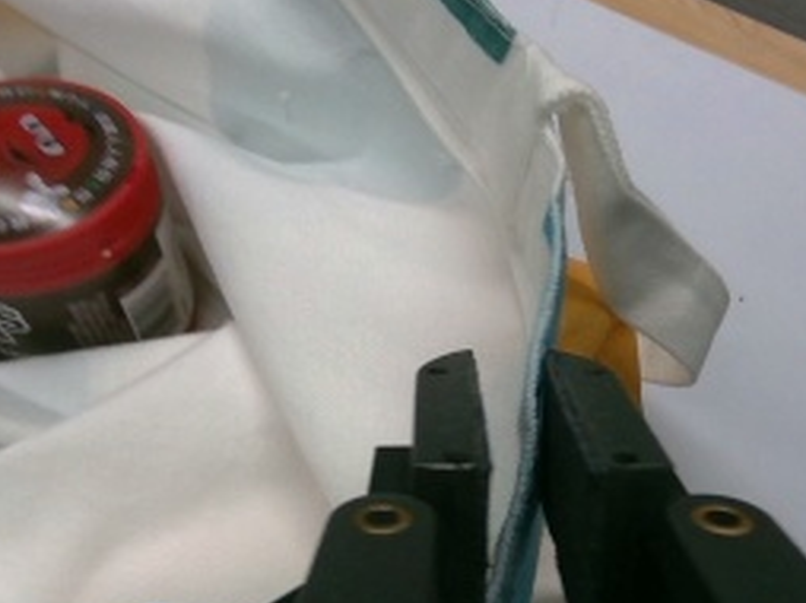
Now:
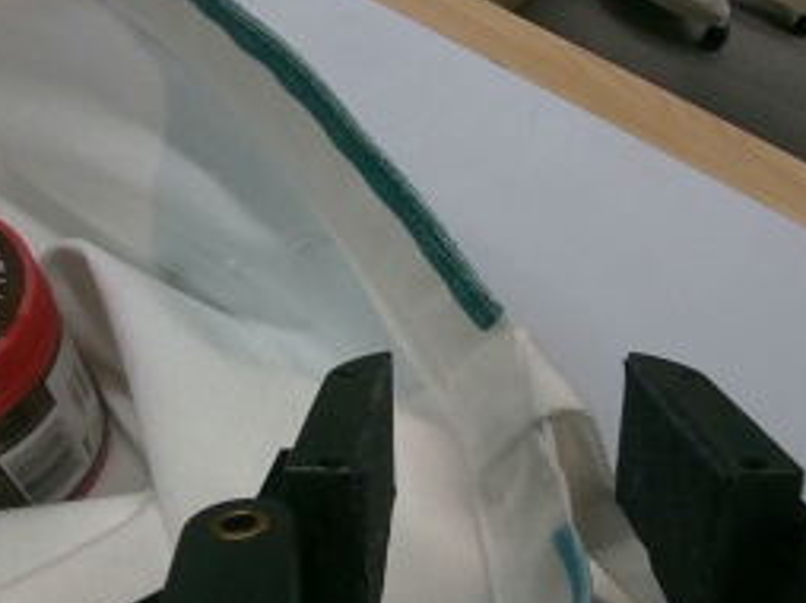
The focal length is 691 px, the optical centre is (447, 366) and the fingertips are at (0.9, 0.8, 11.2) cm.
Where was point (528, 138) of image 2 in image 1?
[550, 34]
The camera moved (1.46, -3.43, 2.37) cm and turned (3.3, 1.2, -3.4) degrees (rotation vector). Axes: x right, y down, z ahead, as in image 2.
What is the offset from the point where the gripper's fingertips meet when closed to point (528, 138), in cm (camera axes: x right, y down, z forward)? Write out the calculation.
Same point in image 1: (550, 34)
Lens distortion: small
Corrected for the turn = (550, 34) rotated by (-3.3, -1.2, 3.4) degrees = (551, 89)
Disparity in y = 89 - 138 = -49 px
Pixels from centre = 89 - 366 = -277 px
Depth = (focal length * move down - pixels from centre * move ahead) / disparity = (691 * (-3.43) - (-277) * 2.37) / (-49) = (-2370.13 - (-656.49)) / (-49) = -1713.64 / (-49) = 35.0 cm
Right of the camera = (x - centre x) * depth / focal length = (528 - 447) * 35.0 / 691 = 4.1 cm
Down from the camera = (y - centre y) * depth / focal length = (138 - 366) * 35.0 / 691 = -11.5 cm
Offset = (right, down, depth) - fingertips = (4.1, -11.5, 35.0) - (0.9, 0.8, 11.2) = (3.2, -12.3, 23.8) cm
Between the fingers? no
